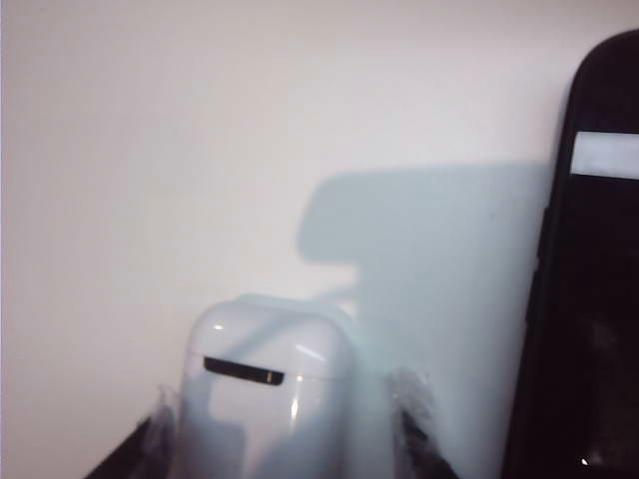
Would the hand remain short of the phone at (589, 300) following a 0.024 metres forward move along its axis? Answer yes or no.
Answer: no
Under 0.02 metres from my fingertips to the case at (265, 389)? Answer yes or no.
Answer: yes
vertical offset of the phone at (589, 300) from the tool axis in the gripper frame, in meters? No need to be exact. Number only. Use signs: + is up.
Answer: +0.02
how much do we shift the wrist sideways to center the fingers on the phone at (589, 300)
(Unit: meters) No need to be exact. Number only. Count right as positive.
Answer: +0.06
